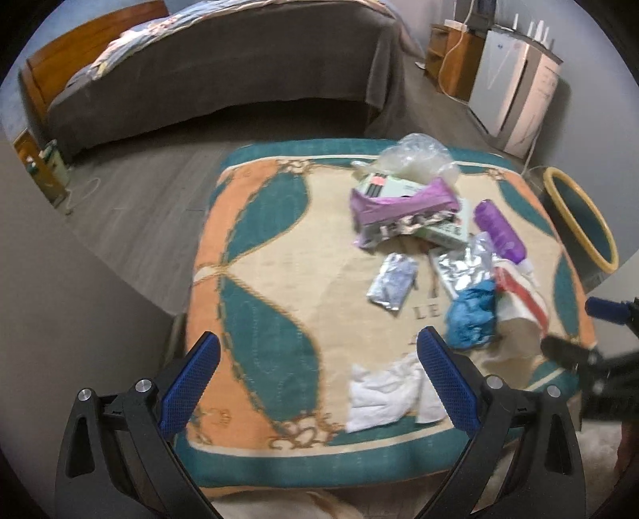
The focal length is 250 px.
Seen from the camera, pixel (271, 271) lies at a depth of 9.0 inches.
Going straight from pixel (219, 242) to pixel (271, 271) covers 2.7 inches.
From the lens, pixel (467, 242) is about 8.6 inches away.
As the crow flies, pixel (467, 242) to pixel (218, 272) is 9.8 inches.
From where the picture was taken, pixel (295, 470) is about 5.3 inches away.
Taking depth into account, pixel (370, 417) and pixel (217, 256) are 7.9 inches apart.
